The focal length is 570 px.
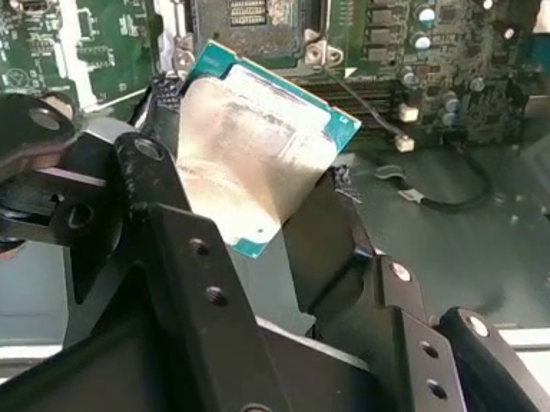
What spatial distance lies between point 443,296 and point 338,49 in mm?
140

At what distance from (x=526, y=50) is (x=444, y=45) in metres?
0.044

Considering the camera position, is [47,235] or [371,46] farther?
[371,46]

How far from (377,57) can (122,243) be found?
0.247 m

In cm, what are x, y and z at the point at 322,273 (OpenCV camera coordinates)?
(1.1, 1.6, 13.3)

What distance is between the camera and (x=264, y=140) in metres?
0.143

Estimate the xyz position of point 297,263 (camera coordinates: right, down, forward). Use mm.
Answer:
(5, 14, 144)

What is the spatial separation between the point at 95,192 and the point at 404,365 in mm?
61

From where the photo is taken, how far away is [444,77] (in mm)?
329

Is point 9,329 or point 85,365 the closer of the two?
point 85,365

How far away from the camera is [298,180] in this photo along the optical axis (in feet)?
0.494

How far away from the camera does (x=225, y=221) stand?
156mm

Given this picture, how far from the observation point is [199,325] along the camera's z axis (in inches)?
2.82

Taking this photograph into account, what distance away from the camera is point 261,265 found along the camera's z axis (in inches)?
10.93

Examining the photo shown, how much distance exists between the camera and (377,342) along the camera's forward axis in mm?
100

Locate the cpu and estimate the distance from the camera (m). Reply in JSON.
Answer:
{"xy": [252, 153], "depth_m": 0.145}

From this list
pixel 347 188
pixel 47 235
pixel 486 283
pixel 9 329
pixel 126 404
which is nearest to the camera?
pixel 126 404

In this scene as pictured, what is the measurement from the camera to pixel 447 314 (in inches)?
4.63
